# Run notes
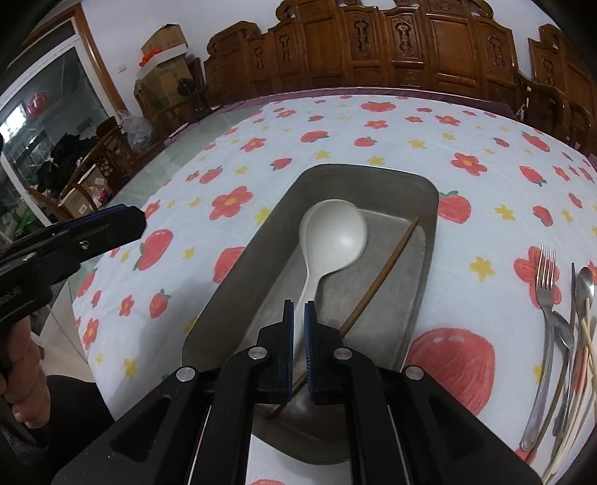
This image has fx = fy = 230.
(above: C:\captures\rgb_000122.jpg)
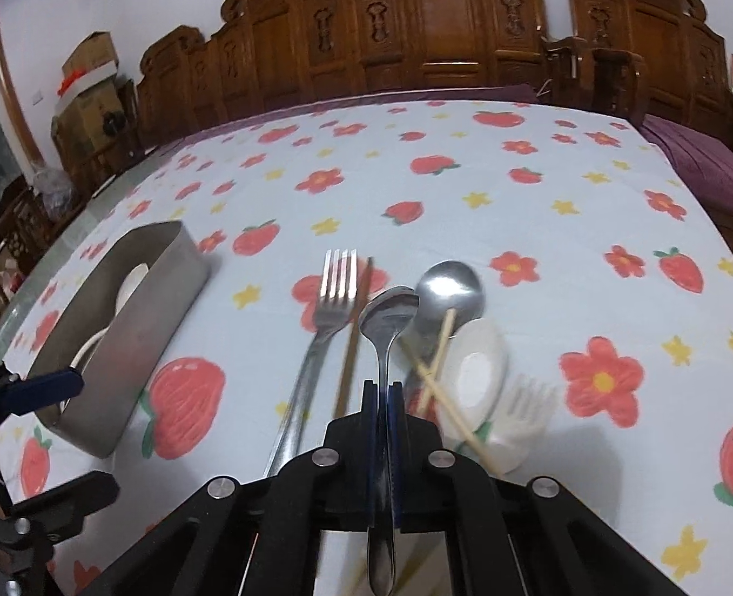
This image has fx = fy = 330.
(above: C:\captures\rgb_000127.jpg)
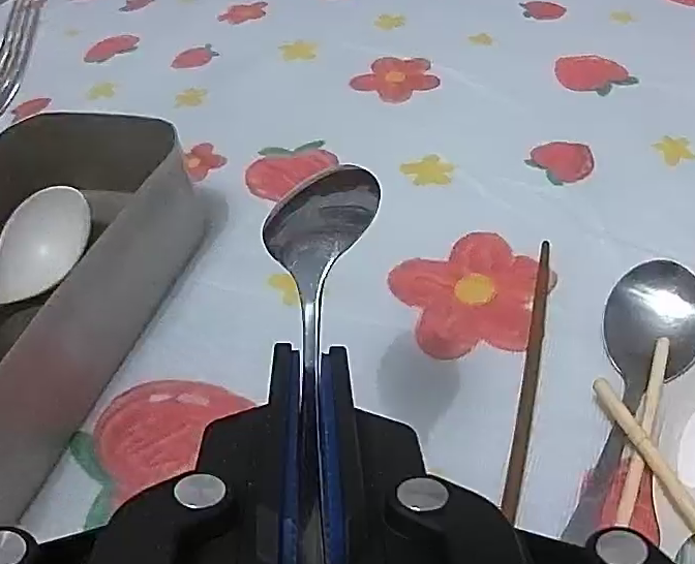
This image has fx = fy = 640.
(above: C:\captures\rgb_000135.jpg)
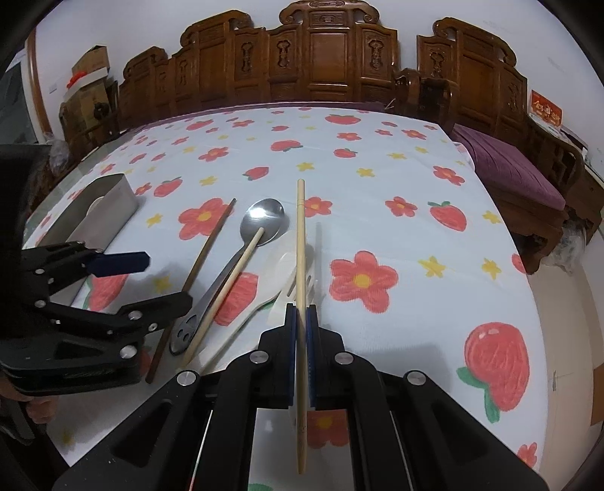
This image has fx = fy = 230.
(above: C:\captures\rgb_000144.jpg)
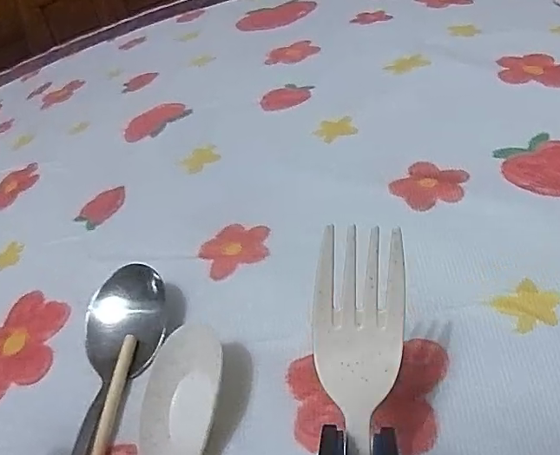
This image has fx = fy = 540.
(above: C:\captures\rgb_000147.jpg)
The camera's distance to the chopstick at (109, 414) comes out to 19.0 centimeters.
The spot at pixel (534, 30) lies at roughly 35.2 centimeters from the camera.
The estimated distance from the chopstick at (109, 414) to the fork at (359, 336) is 10.9 centimeters.
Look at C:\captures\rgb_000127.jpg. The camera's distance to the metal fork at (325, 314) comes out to 21.9 centimeters.
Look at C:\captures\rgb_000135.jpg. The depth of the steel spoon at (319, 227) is 14.7 centimeters.
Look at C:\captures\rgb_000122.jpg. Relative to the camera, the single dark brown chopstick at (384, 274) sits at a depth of 17.6 centimeters.
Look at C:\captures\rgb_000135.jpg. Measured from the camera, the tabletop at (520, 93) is 35.9 centimeters away.
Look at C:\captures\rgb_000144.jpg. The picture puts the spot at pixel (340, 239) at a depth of 20.8 centimeters.
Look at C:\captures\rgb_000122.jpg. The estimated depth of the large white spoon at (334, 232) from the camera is 18.7 centimeters.
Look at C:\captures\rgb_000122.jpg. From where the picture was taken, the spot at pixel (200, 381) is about 6.5 centimeters away.
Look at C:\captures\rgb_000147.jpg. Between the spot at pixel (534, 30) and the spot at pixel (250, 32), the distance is 24.9 centimeters.
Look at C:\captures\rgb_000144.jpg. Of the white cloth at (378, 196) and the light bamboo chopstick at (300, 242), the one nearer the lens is the light bamboo chopstick.
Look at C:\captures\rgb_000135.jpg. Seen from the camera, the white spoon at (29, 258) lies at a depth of 28.6 centimeters.
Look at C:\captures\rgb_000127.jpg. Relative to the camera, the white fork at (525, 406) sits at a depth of 14.9 centimeters.
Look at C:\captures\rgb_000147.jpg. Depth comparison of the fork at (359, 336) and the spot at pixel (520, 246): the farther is the spot at pixel (520, 246).
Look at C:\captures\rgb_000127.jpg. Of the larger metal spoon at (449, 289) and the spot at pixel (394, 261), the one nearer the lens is the larger metal spoon at (449, 289).
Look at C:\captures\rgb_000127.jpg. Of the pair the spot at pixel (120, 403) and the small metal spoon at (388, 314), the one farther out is the spot at pixel (120, 403).
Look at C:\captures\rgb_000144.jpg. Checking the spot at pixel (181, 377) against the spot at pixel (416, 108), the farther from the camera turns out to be the spot at pixel (416, 108).
